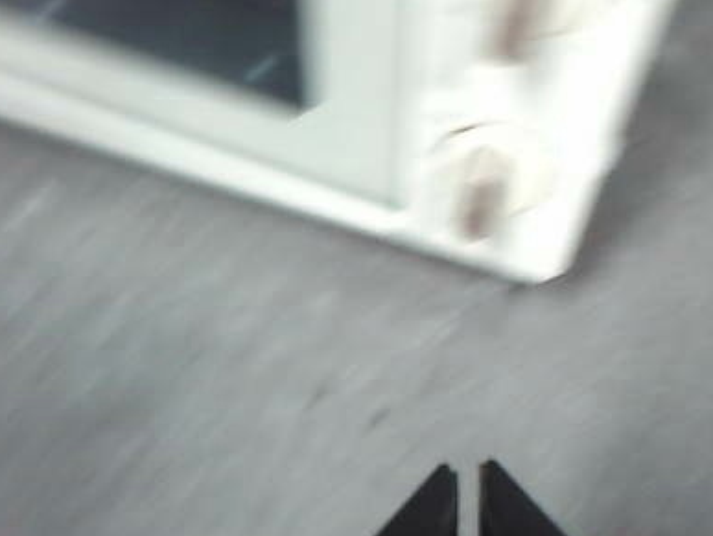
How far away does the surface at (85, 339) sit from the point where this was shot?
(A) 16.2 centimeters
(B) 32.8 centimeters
B
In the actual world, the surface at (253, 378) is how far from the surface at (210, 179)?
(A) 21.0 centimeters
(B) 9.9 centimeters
B
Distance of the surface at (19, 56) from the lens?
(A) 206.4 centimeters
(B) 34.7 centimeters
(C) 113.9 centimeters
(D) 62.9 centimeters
B
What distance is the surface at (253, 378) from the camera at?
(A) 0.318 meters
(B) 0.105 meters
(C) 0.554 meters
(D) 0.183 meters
A
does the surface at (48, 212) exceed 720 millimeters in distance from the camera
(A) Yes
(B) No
B
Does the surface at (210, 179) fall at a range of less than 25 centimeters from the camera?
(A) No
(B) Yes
A
